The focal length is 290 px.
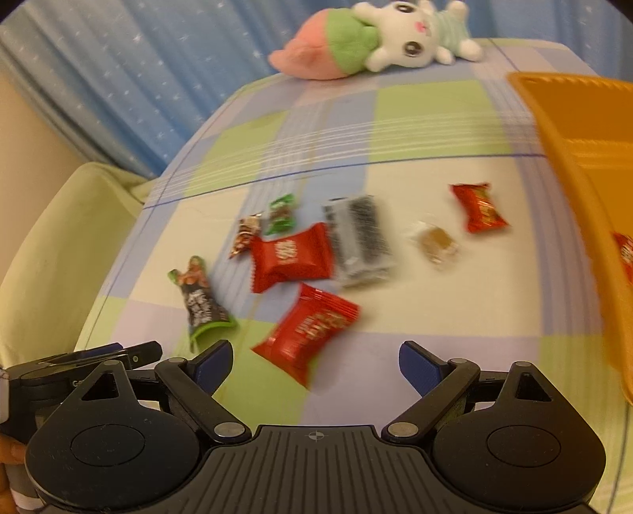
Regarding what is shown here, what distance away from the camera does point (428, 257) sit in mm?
206

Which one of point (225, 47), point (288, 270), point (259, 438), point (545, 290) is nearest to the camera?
point (259, 438)

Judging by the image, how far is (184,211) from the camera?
15.61 inches

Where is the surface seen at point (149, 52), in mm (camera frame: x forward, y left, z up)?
(613, 507, 678)

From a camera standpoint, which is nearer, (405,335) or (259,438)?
(259,438)

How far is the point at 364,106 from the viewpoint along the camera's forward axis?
35.2 centimetres

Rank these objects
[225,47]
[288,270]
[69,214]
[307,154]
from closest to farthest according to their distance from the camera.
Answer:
[288,270], [307,154], [225,47], [69,214]

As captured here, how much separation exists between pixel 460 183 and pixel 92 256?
129.5 centimetres

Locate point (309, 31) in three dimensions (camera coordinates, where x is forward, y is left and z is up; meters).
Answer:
(0.357, 0.009, 0.387)

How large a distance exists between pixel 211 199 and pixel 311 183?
6.11 inches

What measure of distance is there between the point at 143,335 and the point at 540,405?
35.4cm

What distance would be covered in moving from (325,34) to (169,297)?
0.43m

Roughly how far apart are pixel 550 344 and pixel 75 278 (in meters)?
1.36

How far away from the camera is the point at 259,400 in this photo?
0.658 feet

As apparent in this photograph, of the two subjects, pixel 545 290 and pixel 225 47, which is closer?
pixel 545 290

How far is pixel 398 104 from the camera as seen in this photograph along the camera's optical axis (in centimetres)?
32.6

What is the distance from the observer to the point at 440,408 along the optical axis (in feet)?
0.21

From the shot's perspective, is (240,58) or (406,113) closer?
(406,113)

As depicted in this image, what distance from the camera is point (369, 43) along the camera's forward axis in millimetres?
351

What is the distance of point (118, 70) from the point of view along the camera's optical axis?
0.71m

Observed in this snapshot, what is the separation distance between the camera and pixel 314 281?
23.7 centimetres

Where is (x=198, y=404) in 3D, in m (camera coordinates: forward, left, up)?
(0.066, 0.030, -0.033)

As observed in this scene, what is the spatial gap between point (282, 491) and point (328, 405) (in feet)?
0.49
